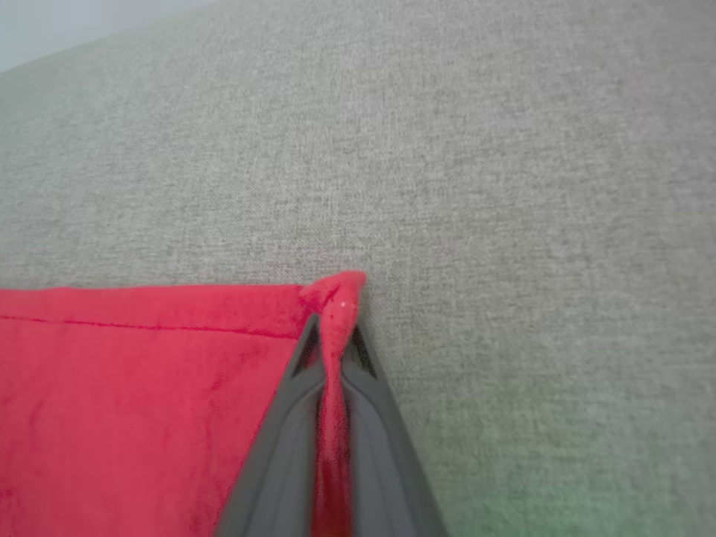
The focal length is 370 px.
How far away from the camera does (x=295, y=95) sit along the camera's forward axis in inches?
5.50

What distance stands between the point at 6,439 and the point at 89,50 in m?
0.231

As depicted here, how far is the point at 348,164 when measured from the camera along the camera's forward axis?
0.118 metres

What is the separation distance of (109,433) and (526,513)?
0.102 meters

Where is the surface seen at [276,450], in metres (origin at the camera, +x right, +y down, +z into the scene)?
(-0.014, 0.031, 0.060)

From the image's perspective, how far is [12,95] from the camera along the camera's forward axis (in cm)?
21.7

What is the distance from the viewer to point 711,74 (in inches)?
4.27

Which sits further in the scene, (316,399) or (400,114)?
(400,114)

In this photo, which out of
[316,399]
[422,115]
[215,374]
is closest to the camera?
[316,399]

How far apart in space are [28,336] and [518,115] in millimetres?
169

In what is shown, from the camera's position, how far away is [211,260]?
0.369 ft

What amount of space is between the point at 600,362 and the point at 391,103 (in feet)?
0.320

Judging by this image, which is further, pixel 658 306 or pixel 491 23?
pixel 491 23

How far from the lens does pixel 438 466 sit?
7.7 centimetres

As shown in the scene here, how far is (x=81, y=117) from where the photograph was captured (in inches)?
6.78

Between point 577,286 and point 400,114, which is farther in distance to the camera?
point 400,114

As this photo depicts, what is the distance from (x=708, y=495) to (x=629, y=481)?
0.047ft

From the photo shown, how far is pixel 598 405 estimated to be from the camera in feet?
0.255

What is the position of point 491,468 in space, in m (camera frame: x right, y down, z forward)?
(0.028, 0.042, 0.076)

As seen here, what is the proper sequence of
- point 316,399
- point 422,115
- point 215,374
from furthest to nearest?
point 422,115
point 215,374
point 316,399

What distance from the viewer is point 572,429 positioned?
3.02 inches

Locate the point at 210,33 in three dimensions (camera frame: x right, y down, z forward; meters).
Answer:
(-0.073, -0.116, 0.183)

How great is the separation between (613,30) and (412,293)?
4.34 inches
